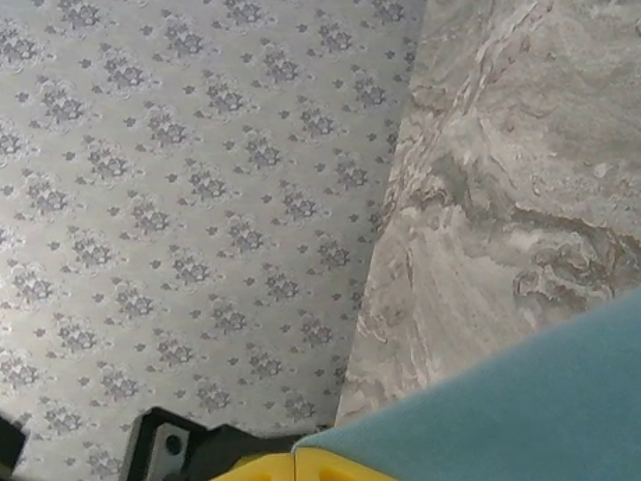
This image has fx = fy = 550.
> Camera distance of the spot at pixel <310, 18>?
74.3 centimeters
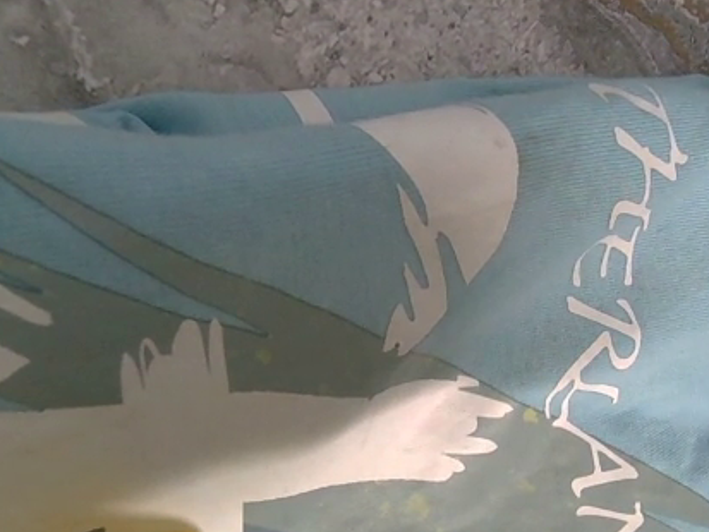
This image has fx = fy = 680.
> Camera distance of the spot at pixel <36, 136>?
7.4 centimeters
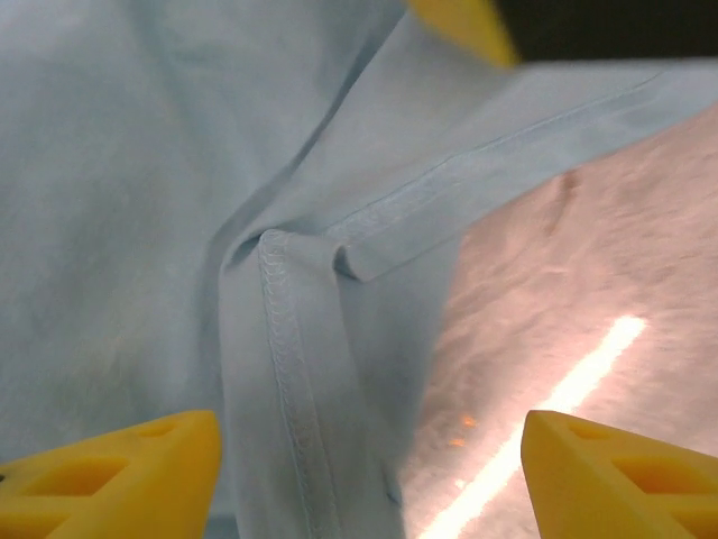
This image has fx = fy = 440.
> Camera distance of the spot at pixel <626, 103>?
14.4 centimeters
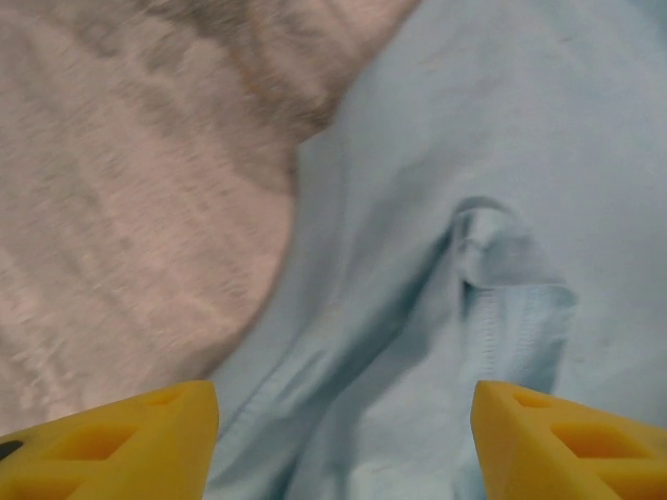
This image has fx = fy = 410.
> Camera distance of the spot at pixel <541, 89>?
21.6 centimeters
